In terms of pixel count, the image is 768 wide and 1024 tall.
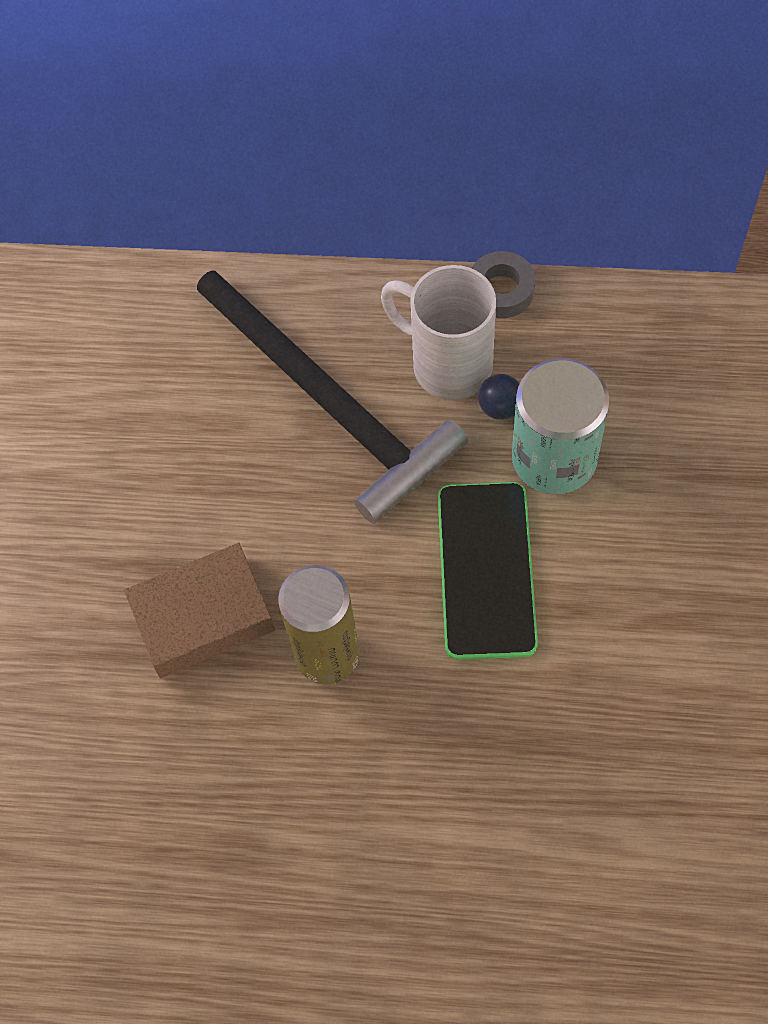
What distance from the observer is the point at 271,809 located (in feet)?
3.782

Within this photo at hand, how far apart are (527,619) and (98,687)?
35.6cm

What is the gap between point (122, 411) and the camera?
1308 millimetres

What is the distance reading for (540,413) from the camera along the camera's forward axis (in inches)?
45.85

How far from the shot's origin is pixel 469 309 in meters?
1.282

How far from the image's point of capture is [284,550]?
4.083 feet

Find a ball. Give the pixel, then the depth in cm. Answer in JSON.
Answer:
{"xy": [498, 396], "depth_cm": 125.5}

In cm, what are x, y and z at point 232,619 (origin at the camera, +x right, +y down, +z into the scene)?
(-12.3, 8.7, 118.7)

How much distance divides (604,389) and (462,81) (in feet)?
1.683

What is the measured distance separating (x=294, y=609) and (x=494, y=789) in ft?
0.735

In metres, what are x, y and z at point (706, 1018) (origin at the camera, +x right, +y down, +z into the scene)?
(0.237, 0.372, 1.075)

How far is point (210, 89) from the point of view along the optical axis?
157.5cm

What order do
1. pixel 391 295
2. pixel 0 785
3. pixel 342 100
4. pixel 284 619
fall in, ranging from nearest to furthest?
1. pixel 284 619
2. pixel 0 785
3. pixel 391 295
4. pixel 342 100

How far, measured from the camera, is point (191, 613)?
1.191m

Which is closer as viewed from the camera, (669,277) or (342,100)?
(669,277)

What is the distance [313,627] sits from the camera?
1074 millimetres

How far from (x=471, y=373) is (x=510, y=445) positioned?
7.2cm

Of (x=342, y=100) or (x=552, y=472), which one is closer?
(x=552, y=472)
